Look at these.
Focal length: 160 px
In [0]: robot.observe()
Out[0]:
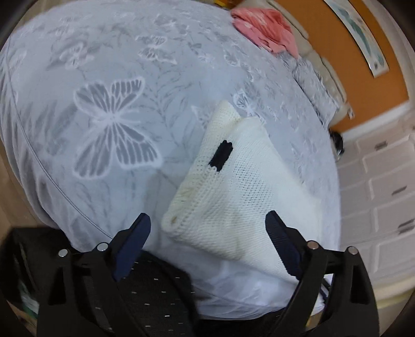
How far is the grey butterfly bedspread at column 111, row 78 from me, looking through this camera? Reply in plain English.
Along the camera's viewing axis, the grey butterfly bedspread at column 111, row 78 is 177 millimetres out.
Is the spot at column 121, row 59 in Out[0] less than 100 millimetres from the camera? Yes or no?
no
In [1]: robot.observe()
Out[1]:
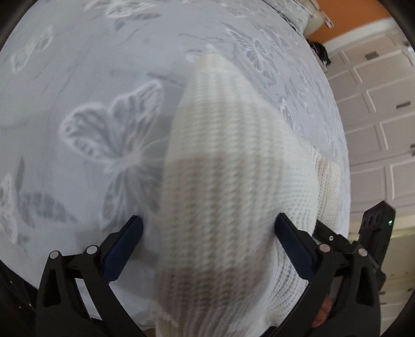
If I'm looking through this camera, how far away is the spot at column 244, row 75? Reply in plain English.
From the viewpoint of this photo, the spot at column 244, row 75 is 197 millimetres away.
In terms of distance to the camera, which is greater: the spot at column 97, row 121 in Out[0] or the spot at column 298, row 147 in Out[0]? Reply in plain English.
Between the spot at column 97, row 121 in Out[0] and the spot at column 298, row 147 in Out[0], the object deeper in the scene is the spot at column 298, row 147 in Out[0].
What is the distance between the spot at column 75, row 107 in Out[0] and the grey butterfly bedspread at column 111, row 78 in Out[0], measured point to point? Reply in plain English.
The vector from the spot at column 75, row 107 in Out[0] to the grey butterfly bedspread at column 111, row 78 in Out[0] has a length of 73 millimetres.
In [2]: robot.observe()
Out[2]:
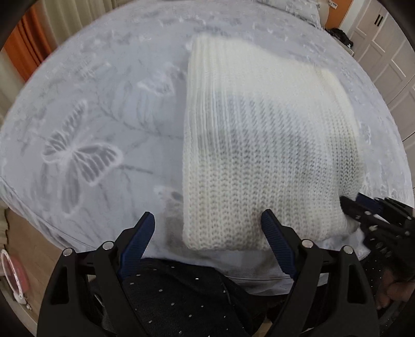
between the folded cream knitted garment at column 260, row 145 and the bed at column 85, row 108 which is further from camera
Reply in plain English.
Comparing the bed at column 85, row 108 and the folded cream knitted garment at column 260, row 145, the more distant object is the bed.
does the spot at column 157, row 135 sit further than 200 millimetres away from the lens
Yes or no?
no
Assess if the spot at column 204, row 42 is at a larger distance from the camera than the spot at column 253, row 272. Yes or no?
yes
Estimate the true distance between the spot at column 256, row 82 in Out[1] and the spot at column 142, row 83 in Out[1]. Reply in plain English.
Between the spot at column 256, row 82 in Out[1] and the spot at column 142, row 83 in Out[1], the distance is 168 millimetres.
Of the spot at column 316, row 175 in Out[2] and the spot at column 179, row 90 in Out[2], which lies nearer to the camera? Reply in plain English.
Of the spot at column 316, row 175 in Out[2] and the spot at column 179, row 90 in Out[2], the lower depth value goes to the spot at column 316, row 175 in Out[2].
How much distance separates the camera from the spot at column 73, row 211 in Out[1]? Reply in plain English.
From where the picture was taken, the spot at column 73, row 211 in Out[1] is about 80 millimetres away.
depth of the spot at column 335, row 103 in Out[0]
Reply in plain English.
The spot at column 335, row 103 in Out[0] has a depth from the camera of 1240 millimetres.
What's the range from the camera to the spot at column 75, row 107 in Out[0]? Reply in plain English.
The image puts the spot at column 75, row 107 in Out[0] at a depth of 139 millimetres.
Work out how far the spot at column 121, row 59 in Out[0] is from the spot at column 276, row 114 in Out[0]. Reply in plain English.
The 3D distance between the spot at column 121, row 59 in Out[0] and the spot at column 276, row 114 in Out[0] comes to 461 millimetres.
